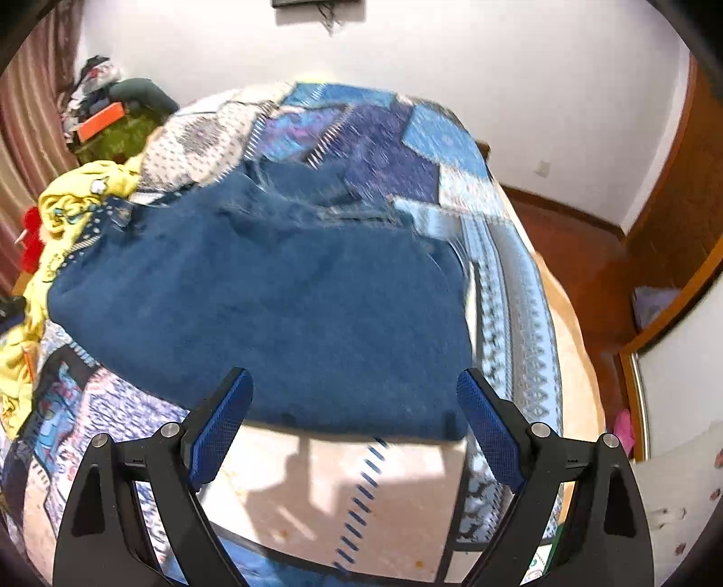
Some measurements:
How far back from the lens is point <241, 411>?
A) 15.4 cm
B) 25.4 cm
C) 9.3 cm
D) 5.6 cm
C)
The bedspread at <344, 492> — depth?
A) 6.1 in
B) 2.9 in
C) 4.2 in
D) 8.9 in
A)
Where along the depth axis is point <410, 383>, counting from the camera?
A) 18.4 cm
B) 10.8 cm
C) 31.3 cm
A)
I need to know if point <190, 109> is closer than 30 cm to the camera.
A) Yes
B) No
B)
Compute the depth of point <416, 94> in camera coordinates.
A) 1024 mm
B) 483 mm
A)
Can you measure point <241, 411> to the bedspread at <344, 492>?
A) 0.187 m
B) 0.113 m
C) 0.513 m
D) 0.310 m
B)
